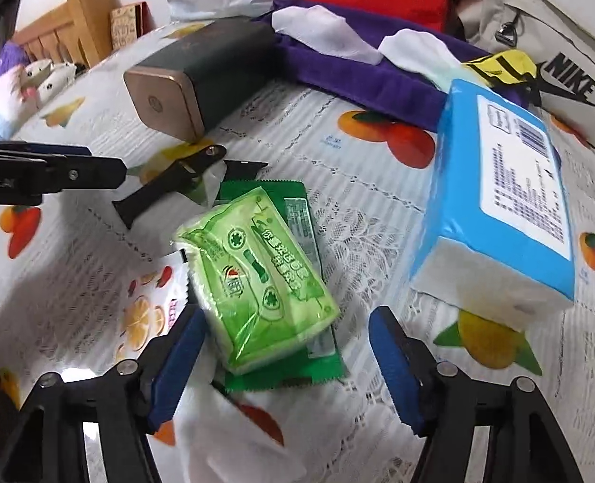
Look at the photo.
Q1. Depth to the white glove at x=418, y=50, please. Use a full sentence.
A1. From where the picture was taken, the white glove at x=418, y=50 is about 0.245 metres away.

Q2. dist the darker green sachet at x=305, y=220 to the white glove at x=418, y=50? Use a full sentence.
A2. The direct distance between the darker green sachet at x=305, y=220 and the white glove at x=418, y=50 works out to 0.241 metres.

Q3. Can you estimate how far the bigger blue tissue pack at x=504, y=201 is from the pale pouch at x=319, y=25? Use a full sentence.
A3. Going straight from the pale pouch at x=319, y=25 to the bigger blue tissue pack at x=504, y=201 covers 0.279 metres.

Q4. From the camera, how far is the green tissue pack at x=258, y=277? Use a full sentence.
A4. The green tissue pack at x=258, y=277 sits 0.120 metres from the camera.

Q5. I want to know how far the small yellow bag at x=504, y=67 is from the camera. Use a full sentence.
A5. In this image, the depth of the small yellow bag at x=504, y=67 is roughly 0.238 metres.

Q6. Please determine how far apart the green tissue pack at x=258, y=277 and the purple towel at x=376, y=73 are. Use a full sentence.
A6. As the crow flies, the green tissue pack at x=258, y=277 to the purple towel at x=376, y=73 is 0.197 metres.

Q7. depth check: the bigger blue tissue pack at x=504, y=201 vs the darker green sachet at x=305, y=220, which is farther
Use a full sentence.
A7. Checking the bigger blue tissue pack at x=504, y=201 against the darker green sachet at x=305, y=220, the farther from the camera turns out to be the darker green sachet.

